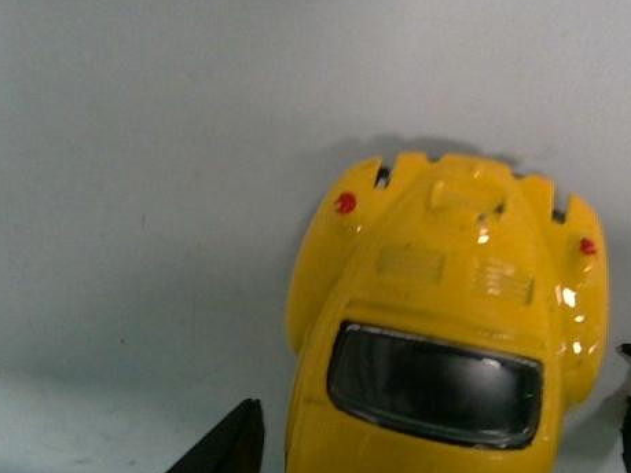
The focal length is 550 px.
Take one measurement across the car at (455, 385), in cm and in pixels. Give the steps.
Actual size ~ 4.5 cm
Edges: (295, 377), (590, 392)
Apparent size = sqrt((590 - 295)**2 + (392 - 377)**2) = 295 px
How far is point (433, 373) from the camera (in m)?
0.07
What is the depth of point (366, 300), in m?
0.07
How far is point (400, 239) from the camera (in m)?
0.07
